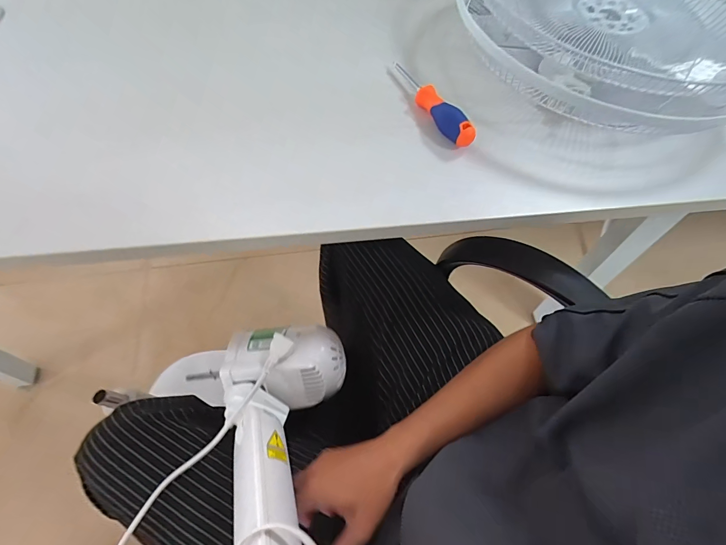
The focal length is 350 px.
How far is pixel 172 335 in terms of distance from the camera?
44.80 inches

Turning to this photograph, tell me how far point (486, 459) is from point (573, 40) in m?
0.597

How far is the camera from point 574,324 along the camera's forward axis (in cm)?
36.0

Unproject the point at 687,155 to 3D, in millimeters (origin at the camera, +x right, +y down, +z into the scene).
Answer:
(427, -154, 464)

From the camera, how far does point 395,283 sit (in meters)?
0.533

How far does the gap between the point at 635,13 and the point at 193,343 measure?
131.5 centimetres

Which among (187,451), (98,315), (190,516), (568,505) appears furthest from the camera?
(98,315)

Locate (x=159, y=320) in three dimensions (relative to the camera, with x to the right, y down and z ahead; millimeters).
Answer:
(-647, 153, 1119)

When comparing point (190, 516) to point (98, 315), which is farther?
point (98, 315)

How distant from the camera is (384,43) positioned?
78.7 centimetres

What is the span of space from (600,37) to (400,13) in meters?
0.347

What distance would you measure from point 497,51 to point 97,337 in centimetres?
124.2

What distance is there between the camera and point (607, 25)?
1.722 ft

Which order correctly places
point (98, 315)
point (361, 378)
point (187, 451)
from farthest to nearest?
point (98, 315)
point (361, 378)
point (187, 451)

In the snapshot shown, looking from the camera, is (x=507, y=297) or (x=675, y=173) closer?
(x=675, y=173)

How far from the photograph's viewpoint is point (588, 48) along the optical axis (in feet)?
1.737

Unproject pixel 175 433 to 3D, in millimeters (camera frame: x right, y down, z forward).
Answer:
(-235, 201, 442)

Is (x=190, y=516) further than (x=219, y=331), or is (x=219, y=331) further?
(x=219, y=331)

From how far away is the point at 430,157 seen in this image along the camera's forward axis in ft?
1.497

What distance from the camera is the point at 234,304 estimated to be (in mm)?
1172

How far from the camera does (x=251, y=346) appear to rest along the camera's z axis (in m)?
0.479

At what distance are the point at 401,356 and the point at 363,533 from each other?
20.8 cm

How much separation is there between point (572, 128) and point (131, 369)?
1.283 metres
